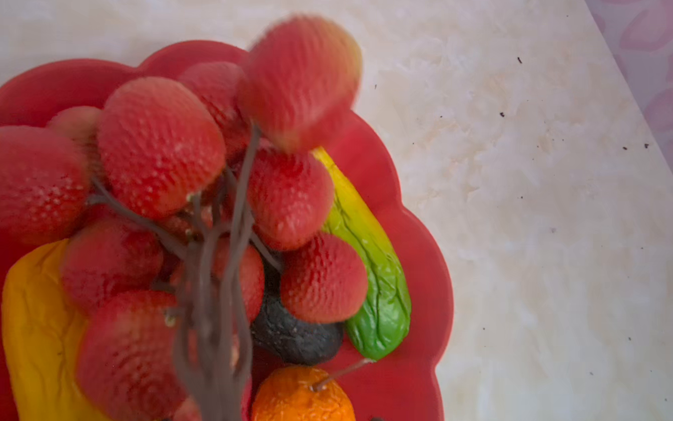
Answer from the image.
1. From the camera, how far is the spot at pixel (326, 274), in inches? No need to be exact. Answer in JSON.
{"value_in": 5}
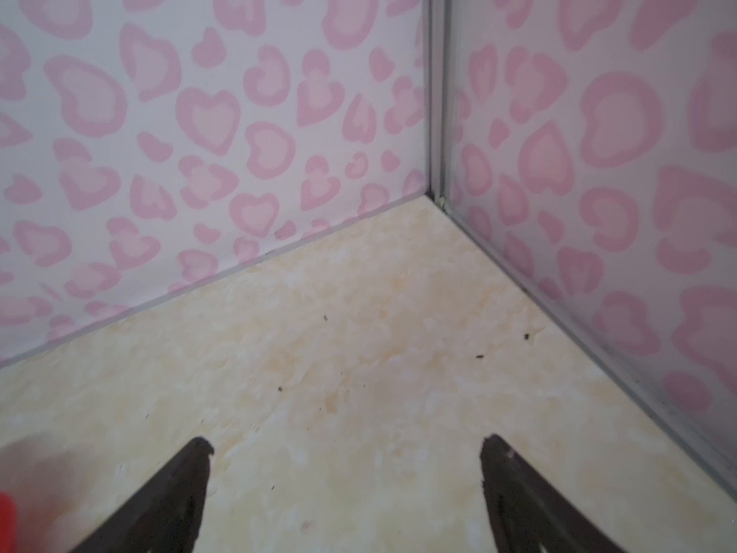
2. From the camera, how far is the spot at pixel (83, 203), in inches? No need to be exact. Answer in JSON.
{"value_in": 14}
